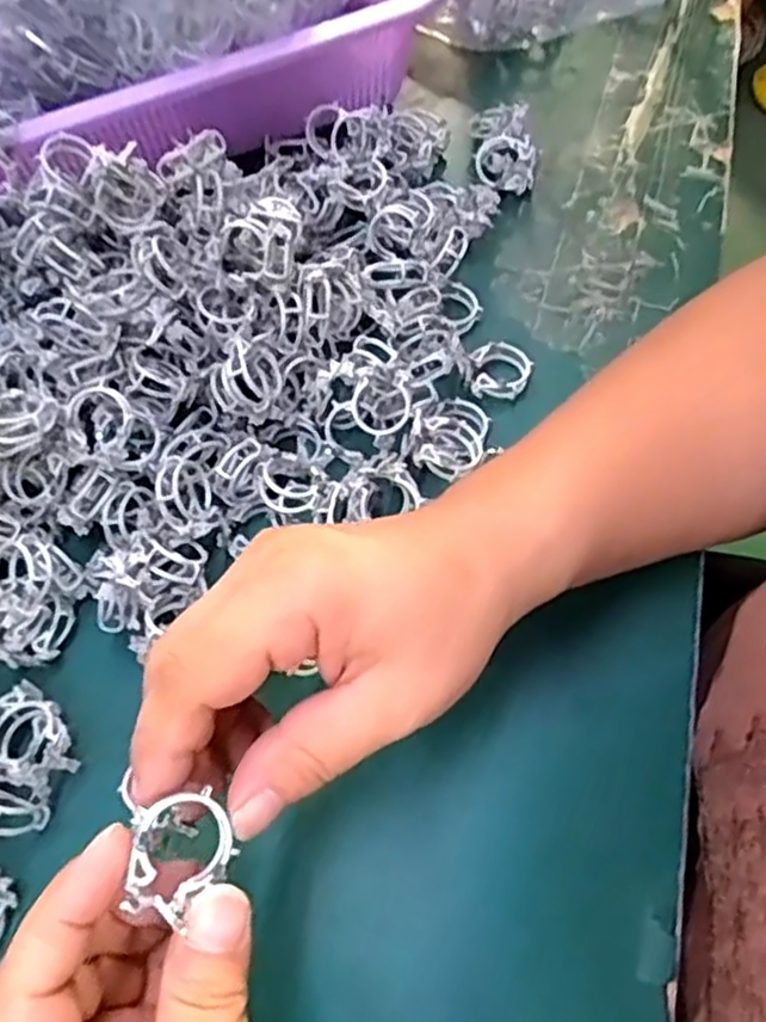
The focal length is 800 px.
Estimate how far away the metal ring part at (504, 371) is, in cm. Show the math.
Opposite edges: (469, 365), (533, 365)
Real size ≈ 2.9 cm
Size in the image = 533 - 469 = 64 px
Depth = focal length * real size / size in the image = 800 * 2.9 / 64 = 36.2 cm
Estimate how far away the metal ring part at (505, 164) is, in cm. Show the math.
Opposite edges: (505, 134), (505, 193)
Real size ≈ 2.9 cm
Size in the image = 193 - 134 = 59 px
Depth = focal length * real size / size in the image = 800 * 2.9 / 59 = 39.3 cm
